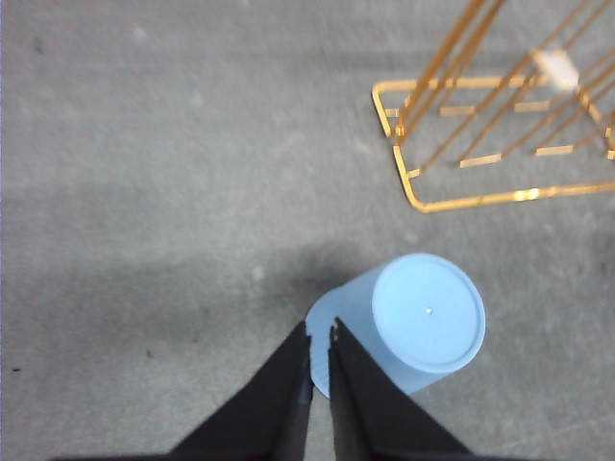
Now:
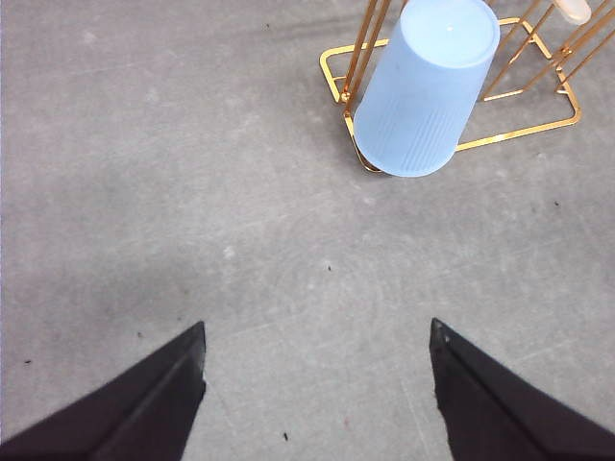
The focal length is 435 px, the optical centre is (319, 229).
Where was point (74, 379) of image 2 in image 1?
[67, 397]
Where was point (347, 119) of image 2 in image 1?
[396, 153]
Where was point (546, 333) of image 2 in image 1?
[592, 406]
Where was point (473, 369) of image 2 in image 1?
on the gripper
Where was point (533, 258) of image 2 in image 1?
[580, 322]
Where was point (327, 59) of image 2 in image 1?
[379, 91]
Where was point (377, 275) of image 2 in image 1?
hidden
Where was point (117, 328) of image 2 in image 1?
[125, 343]
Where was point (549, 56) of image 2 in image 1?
[599, 122]
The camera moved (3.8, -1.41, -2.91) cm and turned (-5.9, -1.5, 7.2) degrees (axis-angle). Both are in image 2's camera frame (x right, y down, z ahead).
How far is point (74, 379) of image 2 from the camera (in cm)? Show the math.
Match in image 1: (67, 397)
Lens distortion: small
Without the rotation = (67, 397) rotated by (5.9, 1.5, -7.2) degrees = (110, 373)
Shift in x = 110 - 74 = 36 px
Pixels from centre = 110 - 319 = -209 px
Depth = (focal length * move right - pixels from centre * move ahead) / shift = (435 * 3.8 - (-209) * (-2.91)) / 36 = (1653 - 608.19) / 36 = 1044.81 / 36 = 29.0 cm
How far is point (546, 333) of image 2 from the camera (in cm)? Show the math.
Match in image 1: (592, 406)
Lens distortion: small
Without the rotation = (592, 406) rotated by (5.9, 1.5, -7.2) degrees = (616, 323)
Shift in x = 616 - 546 = 70 px
Pixels from centre = 616 - 319 = 297 px
Depth = (focal length * move right - pixels from centre * move ahead) / shift = (435 * 3.8 - 297 * (-2.91)) / 70 = (1653 - (-864.27)) / 70 = 2517.27 / 70 = 36.0 cm
